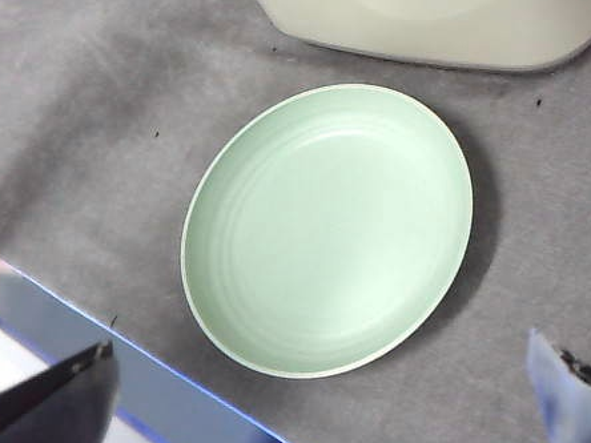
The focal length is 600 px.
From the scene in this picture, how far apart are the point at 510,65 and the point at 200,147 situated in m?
0.240

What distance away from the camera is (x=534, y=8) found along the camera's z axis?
0.313 metres

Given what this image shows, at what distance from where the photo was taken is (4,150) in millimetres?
586

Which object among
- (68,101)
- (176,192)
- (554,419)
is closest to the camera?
(554,419)

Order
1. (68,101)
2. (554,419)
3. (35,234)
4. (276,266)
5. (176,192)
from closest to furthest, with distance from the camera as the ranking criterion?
(554,419) < (276,266) < (176,192) < (35,234) < (68,101)

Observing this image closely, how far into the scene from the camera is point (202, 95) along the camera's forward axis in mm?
501

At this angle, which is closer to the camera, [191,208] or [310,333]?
[310,333]

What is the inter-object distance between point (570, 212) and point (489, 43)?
108 mm

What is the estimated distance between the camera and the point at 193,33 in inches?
21.08

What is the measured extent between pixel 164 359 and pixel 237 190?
12.8 cm

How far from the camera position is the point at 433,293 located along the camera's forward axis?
33.1 cm

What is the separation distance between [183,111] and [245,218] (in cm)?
13.3

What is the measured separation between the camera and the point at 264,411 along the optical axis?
36.9 centimetres

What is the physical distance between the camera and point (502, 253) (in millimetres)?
340

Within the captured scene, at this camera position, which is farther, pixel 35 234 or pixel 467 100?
pixel 35 234

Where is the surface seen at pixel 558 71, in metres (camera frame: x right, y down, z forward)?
(0.163, -0.093, 0.368)

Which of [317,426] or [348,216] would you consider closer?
[317,426]

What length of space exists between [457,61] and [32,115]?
409mm

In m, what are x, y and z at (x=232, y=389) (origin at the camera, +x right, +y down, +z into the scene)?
(-0.040, 0.108, 0.384)

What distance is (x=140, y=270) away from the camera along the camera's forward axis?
1.501 feet

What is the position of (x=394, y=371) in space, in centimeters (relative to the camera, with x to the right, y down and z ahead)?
(5.7, 8.7, 34.1)

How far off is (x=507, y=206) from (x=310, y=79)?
0.607 feet

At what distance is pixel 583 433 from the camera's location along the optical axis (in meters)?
0.107
